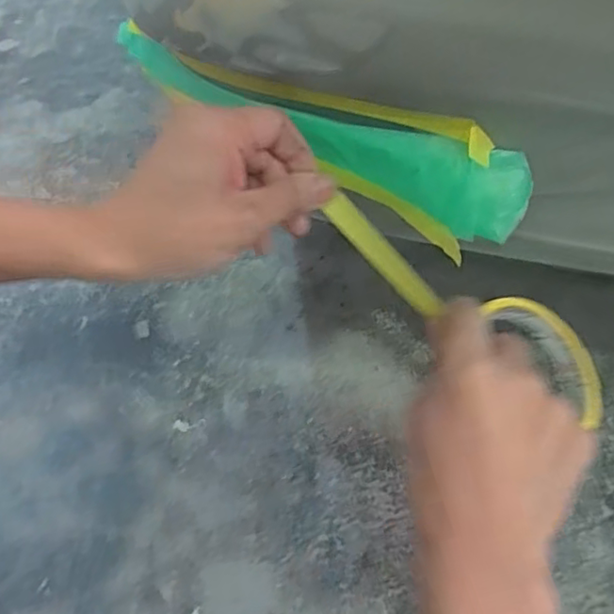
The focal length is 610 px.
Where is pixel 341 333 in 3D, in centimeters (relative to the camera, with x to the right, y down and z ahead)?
(4.5, 3.3, 81.0)

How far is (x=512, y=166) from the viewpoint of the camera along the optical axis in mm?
327

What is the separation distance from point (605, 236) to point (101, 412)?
0.560 metres

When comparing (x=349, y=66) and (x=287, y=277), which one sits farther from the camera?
(x=287, y=277)

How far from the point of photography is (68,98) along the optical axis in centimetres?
118.4

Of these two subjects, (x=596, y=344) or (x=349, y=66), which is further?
(x=596, y=344)

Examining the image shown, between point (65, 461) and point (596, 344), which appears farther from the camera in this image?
point (596, 344)

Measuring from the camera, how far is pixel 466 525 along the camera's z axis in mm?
279

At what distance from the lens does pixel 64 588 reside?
0.590 m

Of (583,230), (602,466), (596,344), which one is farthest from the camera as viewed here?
(596,344)

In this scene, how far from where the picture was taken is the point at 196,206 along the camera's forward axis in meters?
0.294

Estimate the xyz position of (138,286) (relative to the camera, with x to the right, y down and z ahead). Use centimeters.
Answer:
(-23.3, -3.0, 83.7)

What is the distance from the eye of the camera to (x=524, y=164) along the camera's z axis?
0.326 metres

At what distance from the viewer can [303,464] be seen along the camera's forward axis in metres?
0.679

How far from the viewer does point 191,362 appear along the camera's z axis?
2.498 feet

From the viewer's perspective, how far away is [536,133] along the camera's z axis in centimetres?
31.5

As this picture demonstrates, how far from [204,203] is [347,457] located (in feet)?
1.503

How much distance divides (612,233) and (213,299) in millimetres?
564

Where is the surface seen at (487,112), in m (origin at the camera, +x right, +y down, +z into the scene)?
(0.094, -0.102, 0.308)

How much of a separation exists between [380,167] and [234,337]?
475 millimetres

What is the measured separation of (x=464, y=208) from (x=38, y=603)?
0.527 meters

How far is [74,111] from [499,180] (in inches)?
40.37

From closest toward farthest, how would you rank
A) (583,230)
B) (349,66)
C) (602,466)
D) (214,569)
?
(349,66), (583,230), (214,569), (602,466)
